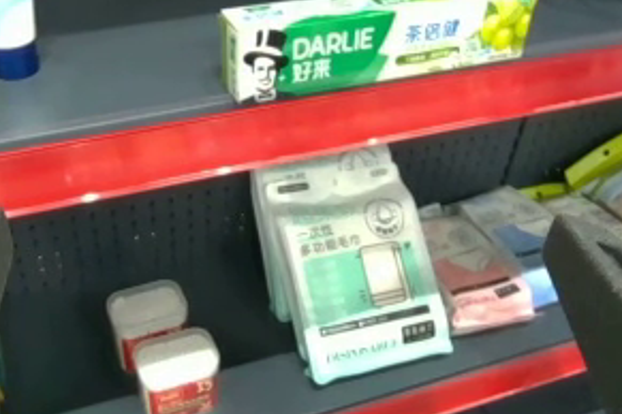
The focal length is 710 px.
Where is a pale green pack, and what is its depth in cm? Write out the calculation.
Position in the image: (349, 265)
Edges: (333, 178), (381, 366)
Apparent size = √((381 - 333)² + (366 - 178)²) = 194 px
Physical size ≈ 22.7 cm
Distance = focal length · physical size / apparent size = 710 · 22.7 / 194 = 83.1 cm
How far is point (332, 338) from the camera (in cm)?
80.6
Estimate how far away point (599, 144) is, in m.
1.064
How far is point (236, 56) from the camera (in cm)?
44.8
